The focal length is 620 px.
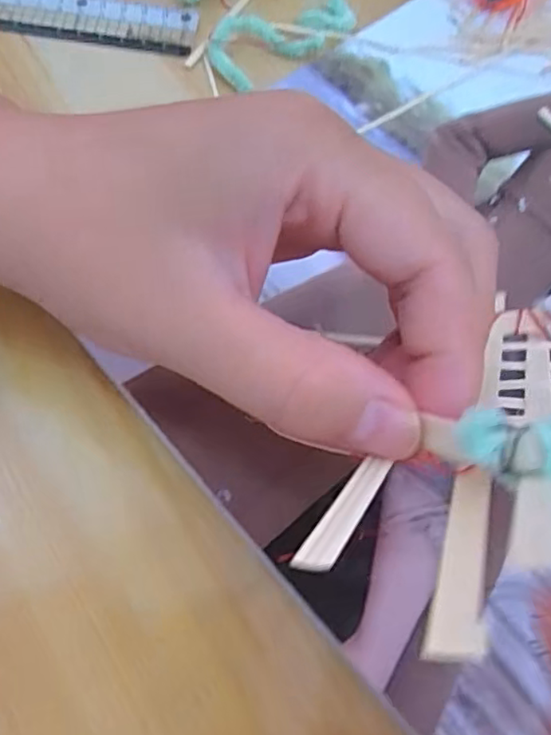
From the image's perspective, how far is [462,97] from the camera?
281mm

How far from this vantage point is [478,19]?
30.0 centimetres

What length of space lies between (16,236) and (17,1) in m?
0.214

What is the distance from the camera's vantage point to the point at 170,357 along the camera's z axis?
0.441 ft

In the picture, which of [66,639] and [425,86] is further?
[425,86]

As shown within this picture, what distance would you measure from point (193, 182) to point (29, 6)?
22.3 cm

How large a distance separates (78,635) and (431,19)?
0.981ft

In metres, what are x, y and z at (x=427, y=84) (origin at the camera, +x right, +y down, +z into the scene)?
(0.066, -0.124, 0.280)

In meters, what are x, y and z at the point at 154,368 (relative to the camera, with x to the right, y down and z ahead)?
(-0.043, 0.000, 0.215)

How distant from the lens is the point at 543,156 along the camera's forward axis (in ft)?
0.900

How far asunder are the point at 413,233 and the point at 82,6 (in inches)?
9.66

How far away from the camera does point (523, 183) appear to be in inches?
10.49

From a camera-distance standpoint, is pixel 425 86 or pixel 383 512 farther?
pixel 425 86

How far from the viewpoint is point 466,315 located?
0.127m

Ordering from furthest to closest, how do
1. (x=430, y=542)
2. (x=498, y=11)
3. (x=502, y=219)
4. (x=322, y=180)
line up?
(x=498, y=11) → (x=502, y=219) → (x=430, y=542) → (x=322, y=180)

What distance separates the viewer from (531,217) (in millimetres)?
261

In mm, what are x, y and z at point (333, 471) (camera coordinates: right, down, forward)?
(19, 34, 206)

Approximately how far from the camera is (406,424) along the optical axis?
0.128 metres

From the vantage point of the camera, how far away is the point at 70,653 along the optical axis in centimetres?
18.7

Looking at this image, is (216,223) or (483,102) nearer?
(216,223)

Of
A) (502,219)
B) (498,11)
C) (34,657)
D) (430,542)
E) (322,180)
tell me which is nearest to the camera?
(322,180)

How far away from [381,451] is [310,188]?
0.055m
